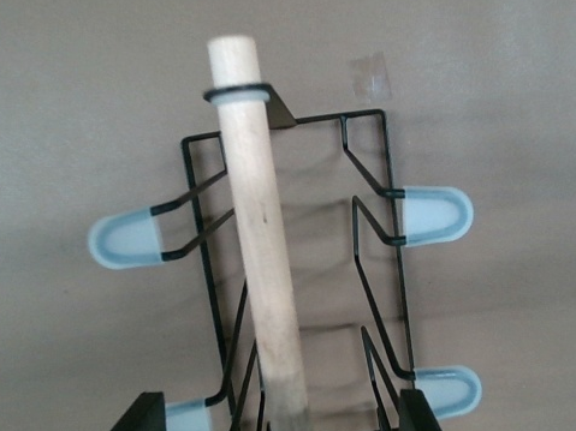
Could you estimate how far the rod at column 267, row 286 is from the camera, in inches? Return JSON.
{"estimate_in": 5.5}
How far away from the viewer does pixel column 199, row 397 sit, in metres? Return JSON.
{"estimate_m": 0.337}
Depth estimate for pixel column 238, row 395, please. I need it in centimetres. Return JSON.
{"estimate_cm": 33.3}
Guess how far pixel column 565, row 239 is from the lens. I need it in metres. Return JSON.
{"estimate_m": 0.304}
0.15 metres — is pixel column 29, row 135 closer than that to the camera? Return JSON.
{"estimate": false}
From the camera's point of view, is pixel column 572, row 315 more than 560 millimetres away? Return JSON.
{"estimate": false}
